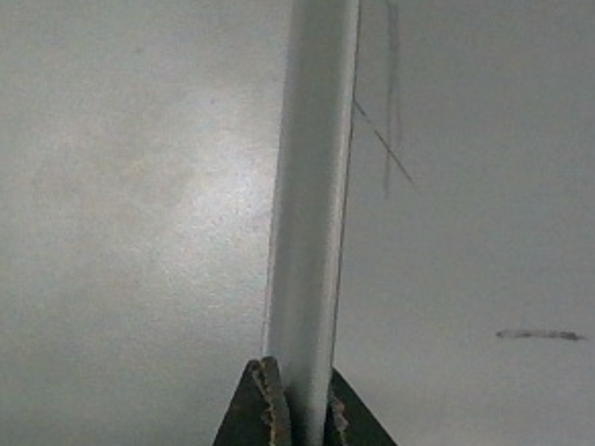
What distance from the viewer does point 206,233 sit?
0.12m

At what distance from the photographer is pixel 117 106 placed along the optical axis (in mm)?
119

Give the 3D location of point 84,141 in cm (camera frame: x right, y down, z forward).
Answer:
(-3.2, -1.2, 11.9)

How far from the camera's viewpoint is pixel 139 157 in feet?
0.39

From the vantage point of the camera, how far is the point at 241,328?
0.12 meters

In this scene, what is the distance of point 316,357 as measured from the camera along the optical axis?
9.4 centimetres

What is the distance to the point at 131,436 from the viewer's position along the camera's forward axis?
0.11m

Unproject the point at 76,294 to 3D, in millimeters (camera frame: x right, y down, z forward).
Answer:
(-32, 10, 116)

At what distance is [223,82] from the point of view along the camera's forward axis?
0.12m

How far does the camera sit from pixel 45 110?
0.391ft

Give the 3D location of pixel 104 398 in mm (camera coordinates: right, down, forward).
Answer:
(-27, 24, 112)

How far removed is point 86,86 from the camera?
12.0 cm
